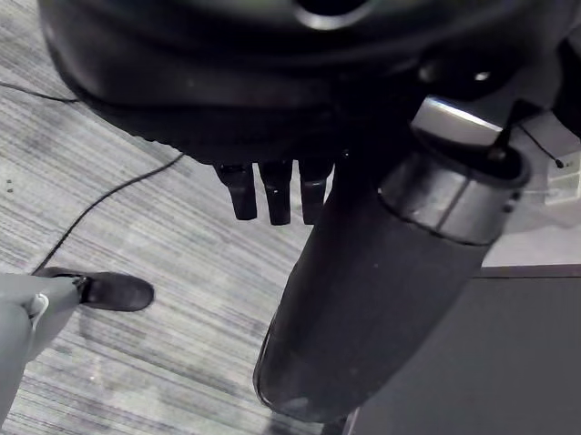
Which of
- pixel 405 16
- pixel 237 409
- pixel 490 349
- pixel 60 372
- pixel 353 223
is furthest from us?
pixel 237 409

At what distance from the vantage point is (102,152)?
61.1 cm

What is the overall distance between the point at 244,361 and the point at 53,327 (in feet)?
1.284

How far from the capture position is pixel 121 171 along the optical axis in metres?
0.618

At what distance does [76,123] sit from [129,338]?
452mm

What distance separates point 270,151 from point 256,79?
0.87 inches

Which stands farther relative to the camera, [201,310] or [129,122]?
[201,310]

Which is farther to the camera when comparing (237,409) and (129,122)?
(237,409)

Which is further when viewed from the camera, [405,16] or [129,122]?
[129,122]

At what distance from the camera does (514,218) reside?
86.4 centimetres

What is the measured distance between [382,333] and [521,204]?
1.088 meters

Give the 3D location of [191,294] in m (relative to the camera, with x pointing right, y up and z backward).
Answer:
(-0.219, -0.173, -0.631)

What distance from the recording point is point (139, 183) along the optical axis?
62.7cm

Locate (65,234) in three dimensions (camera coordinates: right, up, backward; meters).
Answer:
(-0.435, -0.033, -0.564)

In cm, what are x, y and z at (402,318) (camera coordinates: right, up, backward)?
(2.8, -2.5, -6.6)

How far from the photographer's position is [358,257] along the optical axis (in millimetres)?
64

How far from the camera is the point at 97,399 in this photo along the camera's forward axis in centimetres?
54.2

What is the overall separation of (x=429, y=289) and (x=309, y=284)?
30 mm

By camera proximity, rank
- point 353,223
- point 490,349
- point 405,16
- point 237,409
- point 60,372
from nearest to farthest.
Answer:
point 405,16 < point 353,223 < point 490,349 < point 60,372 < point 237,409

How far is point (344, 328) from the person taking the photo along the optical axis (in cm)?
7.1

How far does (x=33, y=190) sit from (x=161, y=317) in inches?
13.50

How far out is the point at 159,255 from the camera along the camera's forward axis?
2.035ft

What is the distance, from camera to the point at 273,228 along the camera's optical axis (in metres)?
0.730
